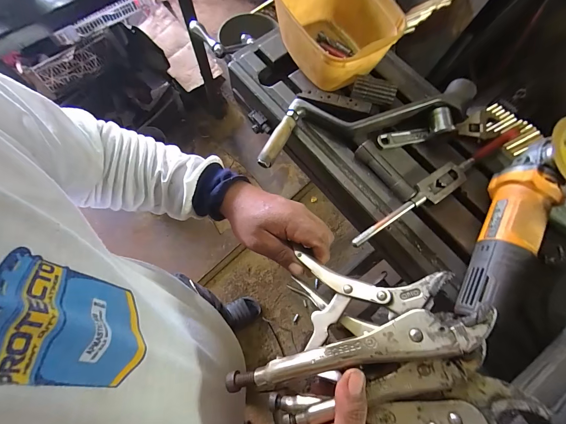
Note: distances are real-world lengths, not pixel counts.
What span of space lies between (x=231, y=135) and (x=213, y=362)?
1.32 m

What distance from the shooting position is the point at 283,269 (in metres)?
1.30

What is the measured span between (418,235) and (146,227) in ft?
4.02

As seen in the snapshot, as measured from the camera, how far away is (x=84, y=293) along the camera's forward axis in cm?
17.9

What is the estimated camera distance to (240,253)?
4.280ft

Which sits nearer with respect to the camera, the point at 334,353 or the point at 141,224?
the point at 334,353

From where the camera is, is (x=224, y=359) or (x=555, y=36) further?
(x=555, y=36)

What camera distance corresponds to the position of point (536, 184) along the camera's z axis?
0.35m

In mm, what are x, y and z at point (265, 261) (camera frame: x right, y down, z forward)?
(-81, 234, 1320)

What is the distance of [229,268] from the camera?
4.236 feet

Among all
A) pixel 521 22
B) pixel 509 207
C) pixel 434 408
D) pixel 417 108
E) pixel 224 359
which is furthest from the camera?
pixel 521 22

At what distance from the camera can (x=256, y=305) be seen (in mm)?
1238

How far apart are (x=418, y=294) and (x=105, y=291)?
0.795 feet

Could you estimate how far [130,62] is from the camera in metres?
1.29

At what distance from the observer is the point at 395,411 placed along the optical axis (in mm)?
227

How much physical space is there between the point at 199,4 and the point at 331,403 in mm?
2286

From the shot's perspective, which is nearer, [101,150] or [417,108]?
[101,150]

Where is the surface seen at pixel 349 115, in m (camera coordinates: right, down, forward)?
(0.102, -0.149, 0.430)

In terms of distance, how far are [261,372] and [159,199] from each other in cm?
21.9

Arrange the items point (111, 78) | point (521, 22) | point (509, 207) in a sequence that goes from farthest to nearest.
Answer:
point (521, 22) > point (111, 78) > point (509, 207)

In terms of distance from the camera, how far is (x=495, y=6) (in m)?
1.36

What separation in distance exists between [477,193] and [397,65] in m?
0.26

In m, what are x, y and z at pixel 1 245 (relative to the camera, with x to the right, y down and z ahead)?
(-0.146, 0.017, 0.145)
